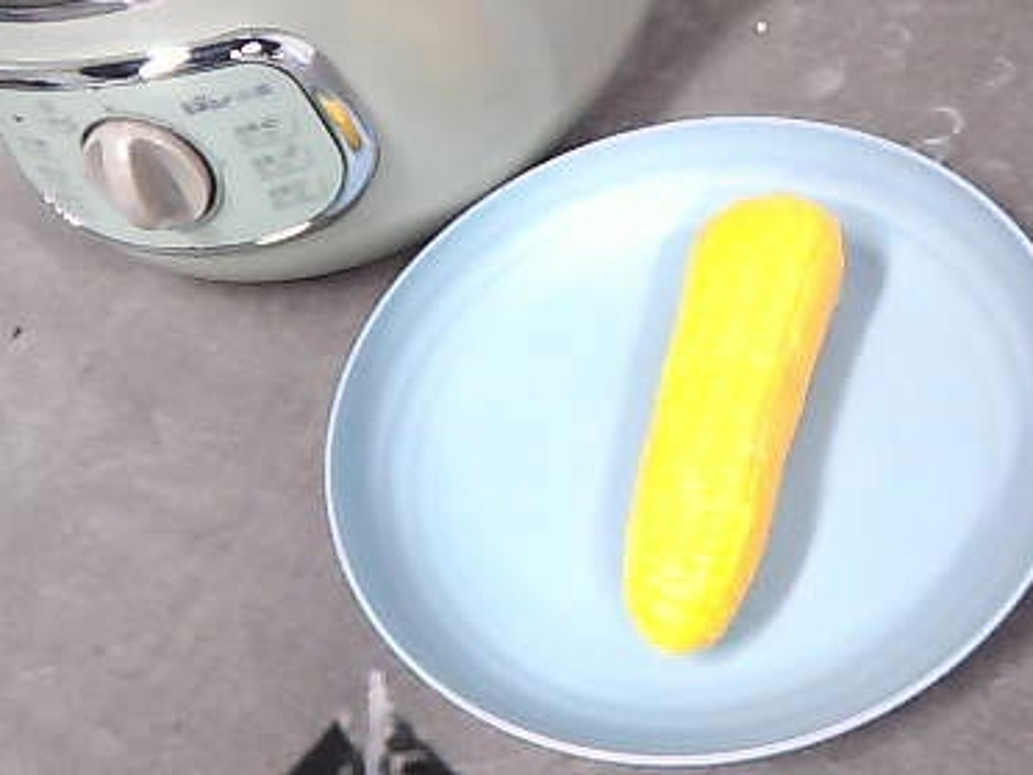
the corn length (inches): 5
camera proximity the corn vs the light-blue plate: corn
